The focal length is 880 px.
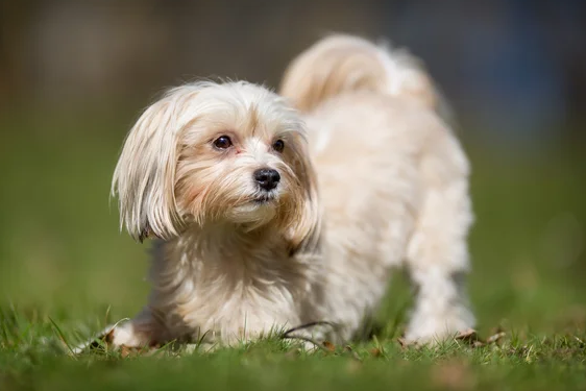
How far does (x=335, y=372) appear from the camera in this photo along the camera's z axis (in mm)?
2791

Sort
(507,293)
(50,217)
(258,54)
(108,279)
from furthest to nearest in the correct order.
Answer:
(258,54), (50,217), (108,279), (507,293)

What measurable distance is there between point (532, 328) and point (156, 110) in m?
2.38

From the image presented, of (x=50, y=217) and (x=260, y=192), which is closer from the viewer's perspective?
(x=260, y=192)

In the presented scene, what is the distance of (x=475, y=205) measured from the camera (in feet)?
44.5

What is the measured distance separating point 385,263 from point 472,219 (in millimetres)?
953

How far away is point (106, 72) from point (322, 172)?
1657 centimetres

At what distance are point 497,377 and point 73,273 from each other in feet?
19.1

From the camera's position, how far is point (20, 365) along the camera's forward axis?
301 centimetres

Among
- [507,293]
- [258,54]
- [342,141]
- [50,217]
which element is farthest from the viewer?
[258,54]

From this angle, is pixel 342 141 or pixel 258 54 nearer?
pixel 342 141

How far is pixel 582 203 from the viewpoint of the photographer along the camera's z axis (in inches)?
540

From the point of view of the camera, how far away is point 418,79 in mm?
5725

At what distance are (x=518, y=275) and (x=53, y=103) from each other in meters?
14.5

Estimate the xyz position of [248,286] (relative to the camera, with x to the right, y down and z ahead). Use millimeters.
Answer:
(-201, 411, 3990)

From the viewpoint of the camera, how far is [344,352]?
352 cm

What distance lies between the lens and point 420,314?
508cm

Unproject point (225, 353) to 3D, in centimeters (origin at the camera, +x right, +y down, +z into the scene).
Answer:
(-24, 57, 319)

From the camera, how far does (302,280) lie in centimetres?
421

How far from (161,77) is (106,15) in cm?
210

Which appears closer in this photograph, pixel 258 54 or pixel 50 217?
pixel 50 217

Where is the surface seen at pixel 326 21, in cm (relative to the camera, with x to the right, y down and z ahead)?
(82, -423, 2139)

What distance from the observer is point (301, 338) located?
373 cm
